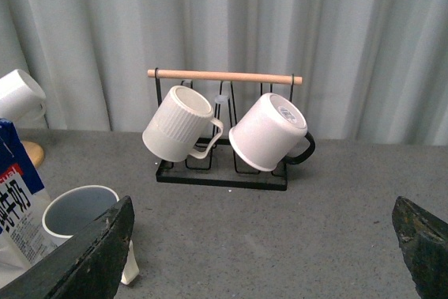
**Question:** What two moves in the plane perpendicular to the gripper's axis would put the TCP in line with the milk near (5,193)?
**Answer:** 22.7 cm to the left; 13.2 cm down.

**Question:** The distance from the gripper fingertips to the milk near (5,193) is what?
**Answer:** Roughly 30.5 cm.

